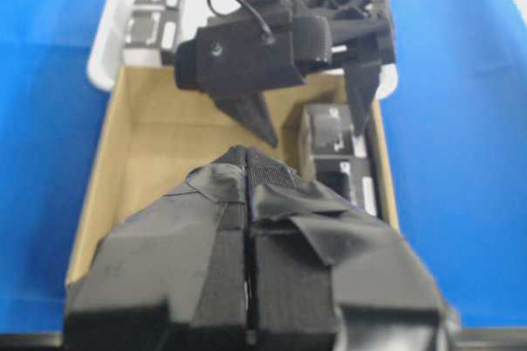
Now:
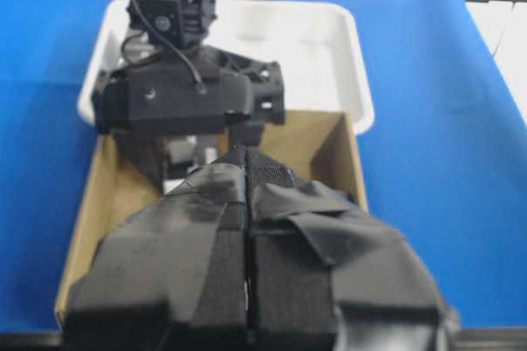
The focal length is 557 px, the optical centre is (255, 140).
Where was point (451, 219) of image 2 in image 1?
[478, 188]
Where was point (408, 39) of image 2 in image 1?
out of view
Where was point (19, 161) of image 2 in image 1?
[28, 128]
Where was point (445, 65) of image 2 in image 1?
[472, 25]
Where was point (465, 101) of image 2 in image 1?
[493, 63]
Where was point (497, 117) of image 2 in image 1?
out of view
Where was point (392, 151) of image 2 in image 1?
[416, 117]
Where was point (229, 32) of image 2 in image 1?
out of view
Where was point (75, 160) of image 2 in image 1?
[85, 127]
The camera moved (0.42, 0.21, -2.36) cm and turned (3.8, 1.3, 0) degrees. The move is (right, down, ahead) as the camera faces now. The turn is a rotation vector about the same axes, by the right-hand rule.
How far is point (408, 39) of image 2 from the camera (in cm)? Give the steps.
In image 1: out of view, so can't triangulate
Depth by eye ≈ 68.0 cm
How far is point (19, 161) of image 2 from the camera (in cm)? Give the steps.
In image 1: (28, 128)
Lens distortion: small
With the camera's turn undone = (28, 128) rotated by (-3.8, -1.3, 0) degrees = (13, 165)
Disparity in x = 13 − 19 = -6 px, too small to triangulate
Depth by eye ≈ 51.6 cm
